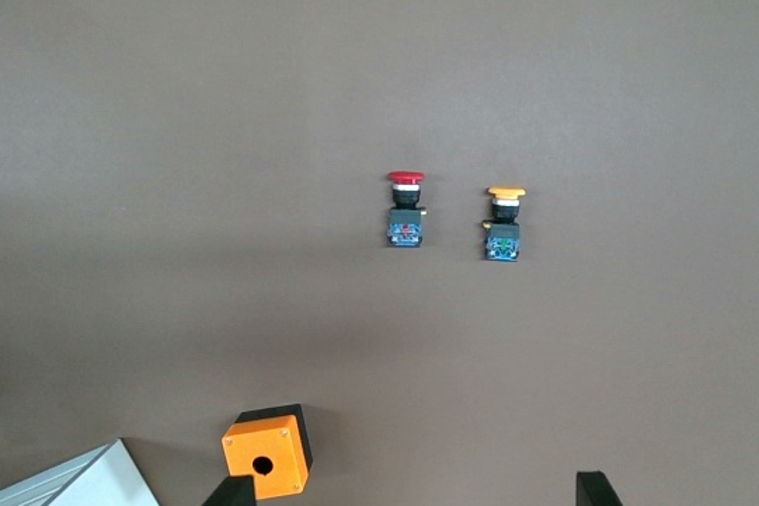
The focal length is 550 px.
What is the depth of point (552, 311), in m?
0.622
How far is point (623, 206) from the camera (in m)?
0.602
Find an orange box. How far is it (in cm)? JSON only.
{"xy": [267, 447], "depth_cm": 57.0}
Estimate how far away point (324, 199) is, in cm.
58.3
